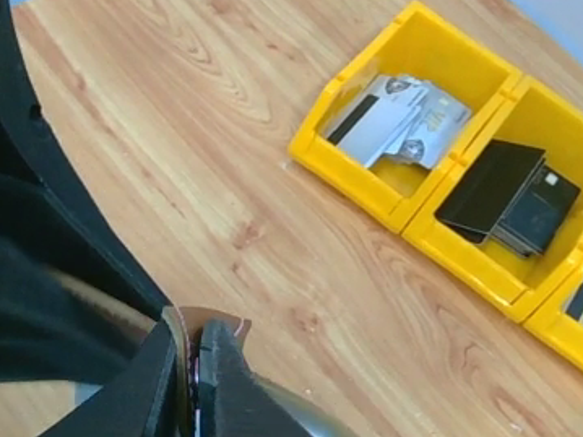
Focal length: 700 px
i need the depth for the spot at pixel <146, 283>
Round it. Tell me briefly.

0.20m.

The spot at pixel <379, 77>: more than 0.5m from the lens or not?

yes

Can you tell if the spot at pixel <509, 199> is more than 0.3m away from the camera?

yes

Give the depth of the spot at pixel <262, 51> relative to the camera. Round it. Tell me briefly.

Maybe 0.69m.

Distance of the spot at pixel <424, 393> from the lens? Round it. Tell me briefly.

0.56m.

